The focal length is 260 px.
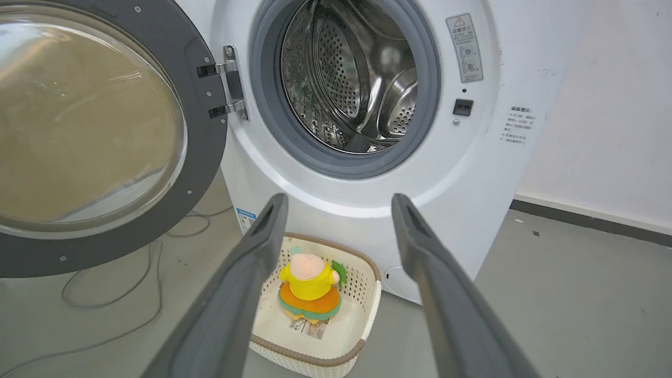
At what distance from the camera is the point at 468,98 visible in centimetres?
34.3

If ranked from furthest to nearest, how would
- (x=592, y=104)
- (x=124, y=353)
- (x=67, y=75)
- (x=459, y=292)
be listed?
1. (x=592, y=104)
2. (x=124, y=353)
3. (x=67, y=75)
4. (x=459, y=292)

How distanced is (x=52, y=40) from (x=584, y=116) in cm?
107.3

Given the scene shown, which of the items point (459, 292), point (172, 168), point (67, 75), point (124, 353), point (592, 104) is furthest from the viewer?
point (592, 104)

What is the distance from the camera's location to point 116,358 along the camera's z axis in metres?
0.525

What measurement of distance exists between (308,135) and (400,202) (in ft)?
1.648

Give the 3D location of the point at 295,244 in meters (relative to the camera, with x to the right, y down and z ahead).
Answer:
(-0.096, 0.138, 0.617)

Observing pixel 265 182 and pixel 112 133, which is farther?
pixel 265 182

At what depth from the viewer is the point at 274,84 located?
1.661 feet

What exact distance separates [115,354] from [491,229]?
0.796m

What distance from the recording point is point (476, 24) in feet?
0.972

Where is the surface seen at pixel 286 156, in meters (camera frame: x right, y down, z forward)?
(-0.103, -0.067, 0.547)

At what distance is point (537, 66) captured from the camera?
280 mm

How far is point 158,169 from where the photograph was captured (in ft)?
1.274

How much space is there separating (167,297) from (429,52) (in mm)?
786

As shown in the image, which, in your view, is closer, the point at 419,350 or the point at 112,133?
the point at 112,133

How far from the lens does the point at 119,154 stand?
349mm

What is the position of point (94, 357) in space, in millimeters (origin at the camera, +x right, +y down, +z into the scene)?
(-523, 369, 523)

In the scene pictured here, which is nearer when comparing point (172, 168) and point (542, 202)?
point (172, 168)

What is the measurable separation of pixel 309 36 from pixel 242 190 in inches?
19.67

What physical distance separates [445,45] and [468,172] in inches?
6.97

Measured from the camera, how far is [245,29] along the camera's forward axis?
43.4 cm

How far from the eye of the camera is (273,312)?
60.5cm
